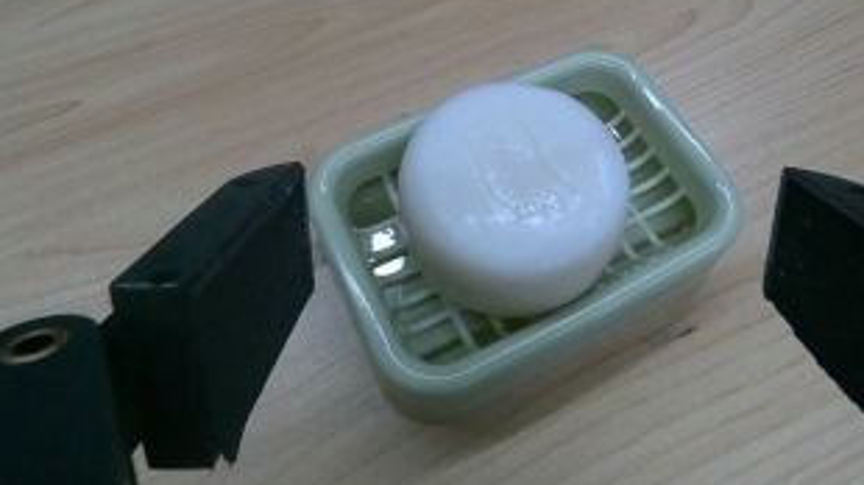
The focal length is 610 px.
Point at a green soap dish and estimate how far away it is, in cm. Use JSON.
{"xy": [455, 358], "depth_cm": 17.3}
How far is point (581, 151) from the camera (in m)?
0.17
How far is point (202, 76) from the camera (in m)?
0.24
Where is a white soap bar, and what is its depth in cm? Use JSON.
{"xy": [514, 185], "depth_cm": 16.2}
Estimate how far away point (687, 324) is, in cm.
19.8
